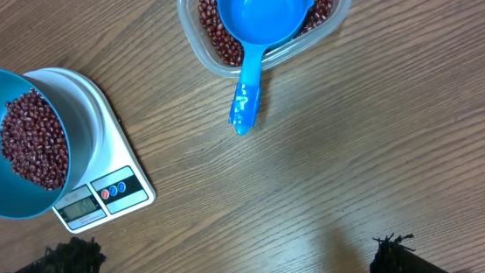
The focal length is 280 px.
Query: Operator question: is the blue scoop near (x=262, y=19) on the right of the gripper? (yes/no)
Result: Yes
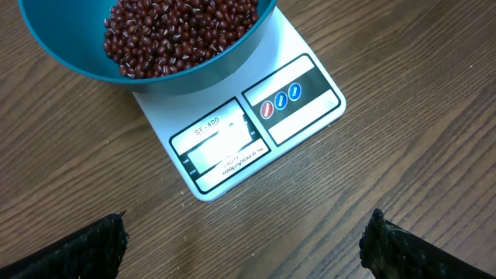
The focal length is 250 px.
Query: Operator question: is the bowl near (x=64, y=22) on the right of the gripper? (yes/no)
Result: No
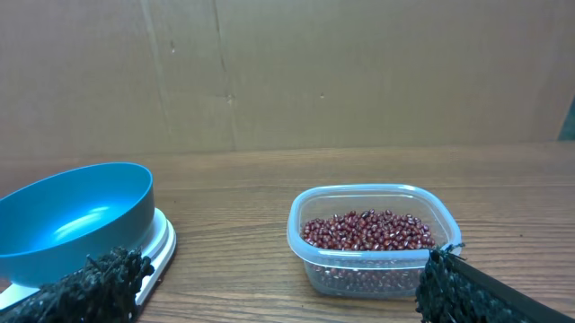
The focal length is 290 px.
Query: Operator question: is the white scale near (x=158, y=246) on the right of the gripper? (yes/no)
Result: No
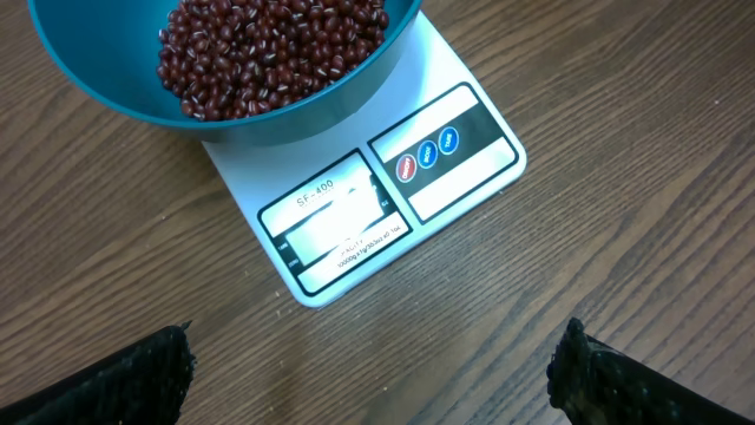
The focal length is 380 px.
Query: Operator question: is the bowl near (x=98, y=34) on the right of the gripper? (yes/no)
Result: No
